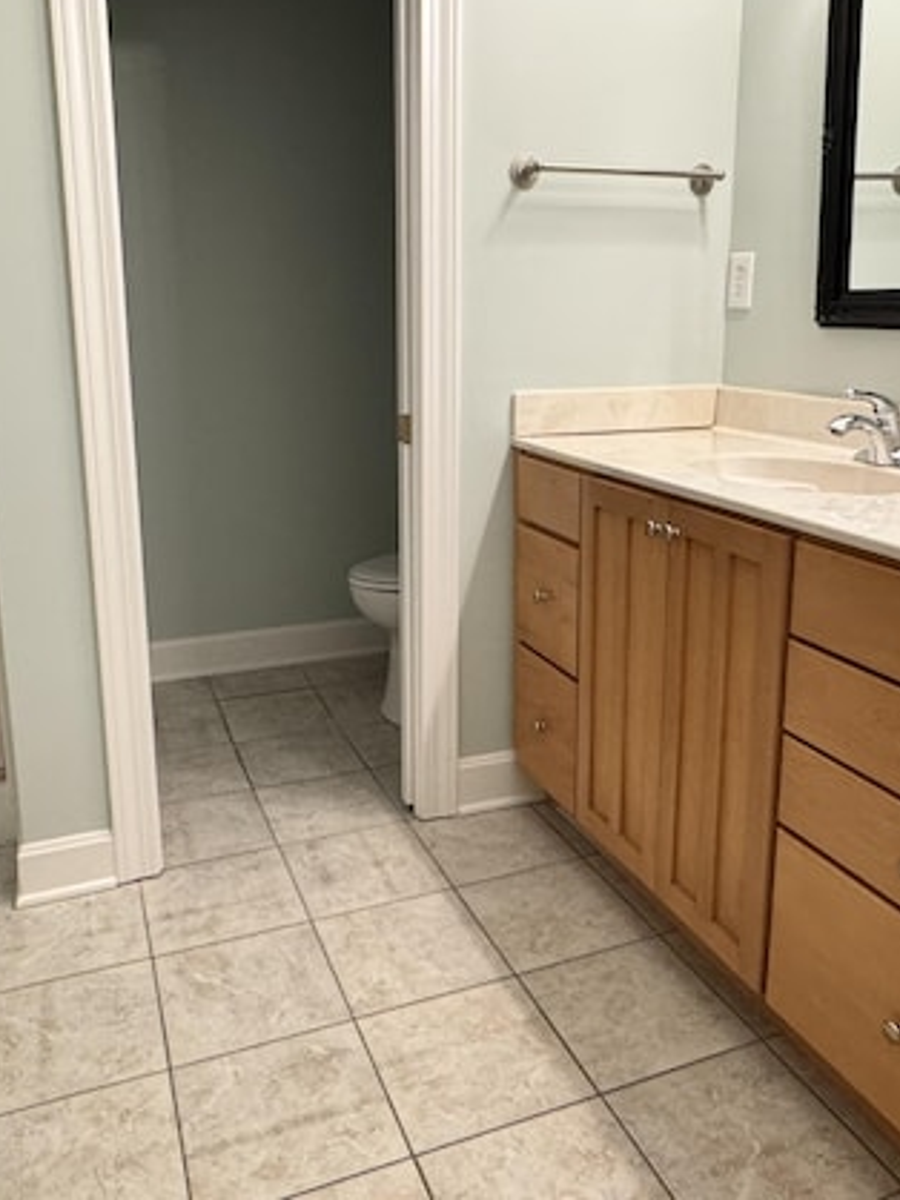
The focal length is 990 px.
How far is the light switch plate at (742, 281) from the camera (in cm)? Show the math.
Edges: (742, 250), (738, 312)
True span ~ 14.3 cm
Span in pixels = sqrt((742 - 738)**2 + (312 - 250)**2) = 62 px
Depth = focal length * true span / span in pixels = 990 * 14.3 / 62 = 228.3 cm
